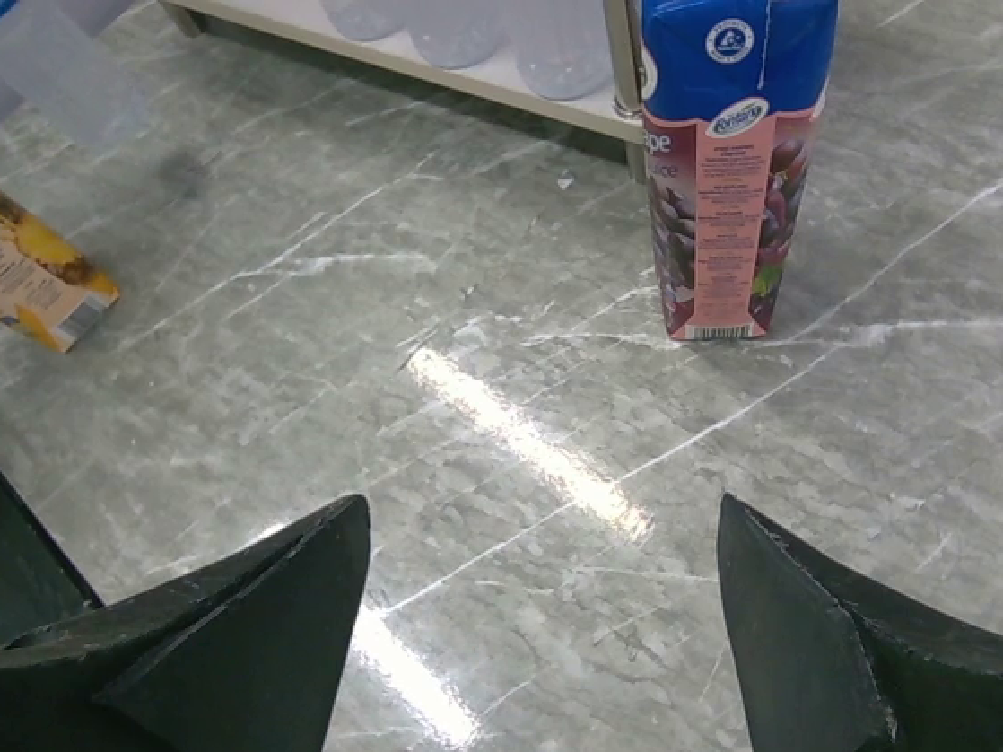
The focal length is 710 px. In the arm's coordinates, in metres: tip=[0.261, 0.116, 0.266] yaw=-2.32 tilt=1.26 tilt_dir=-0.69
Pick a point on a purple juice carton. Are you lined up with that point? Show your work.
Purple juice carton: at (731, 162)
Going straight down, the gripper lands at: (646, 635)
Error right in the picture: about 0.056 m
Error up in the picture: about 0.171 m
Picture right, in the arm's axes = (cos(yaw), sin(yaw)) = (cos(-2.32), sin(-2.32)) = (-0.681, -0.732)
Picture up, in the arm's axes = (-sin(yaw), cos(yaw)) = (0.732, -0.681)
Move = error right * picture right + error up * picture up = 0.056 * (-0.681, -0.732) + 0.171 * (0.732, -0.681) = (0.087, -0.157) m
Target = tip + move = (0.261, 0.116) + (0.087, -0.157) = (0.348, -0.041) m
Distance to move = sqrt(0.087^2 + (-0.157)^2) = 0.179 m
Lined up (within 0.02 m)? 0.179 >= 0.02, so no
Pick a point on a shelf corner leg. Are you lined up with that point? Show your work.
Shelf corner leg: at (623, 72)
Going straight down, the gripper lands at: (646, 635)
Error right in the picture: about 0.007 m (measured parallel to the ground, though from here the point appears left of the landing spot)
Error up in the picture: about 0.301 m
Picture right, in the arm's axes = (cos(yaw), sin(yaw)) = (cos(-2.32), sin(-2.32)) = (-0.681, -0.732)
Picture up, in the arm's axes = (-sin(yaw), cos(yaw)) = (0.732, -0.681)
Move = error right * picture right + error up * picture up = 0.007 * (-0.681, -0.732) + 0.301 * (0.732, -0.681) = (0.216, -0.210) m
Target = tip + move = (0.261, 0.116) + (0.216, -0.210) = (0.477, -0.094) m
Distance to move = sqrt(0.216^2 + (-0.210)^2) = 0.301 m
Lined up (within 0.02 m)? 0.301 >= 0.02, so no
